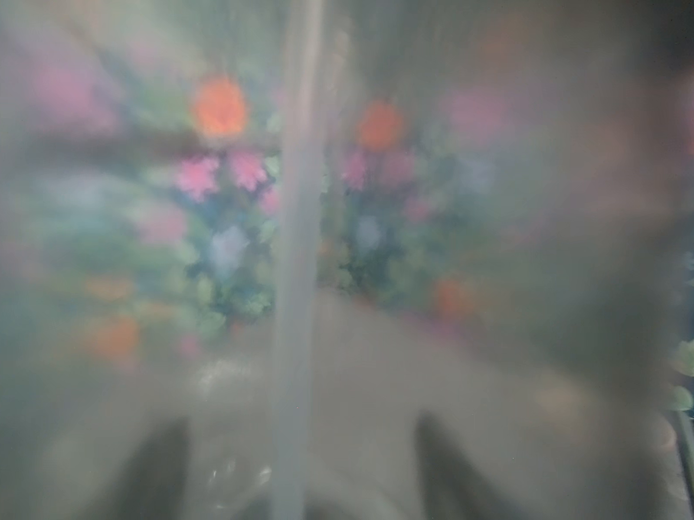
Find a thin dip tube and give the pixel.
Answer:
(295, 226)

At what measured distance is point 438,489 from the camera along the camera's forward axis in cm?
7.9

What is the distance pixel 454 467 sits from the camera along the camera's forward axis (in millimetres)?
74

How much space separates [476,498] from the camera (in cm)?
7.6

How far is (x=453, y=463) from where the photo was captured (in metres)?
0.076

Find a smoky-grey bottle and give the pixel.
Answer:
(490, 226)
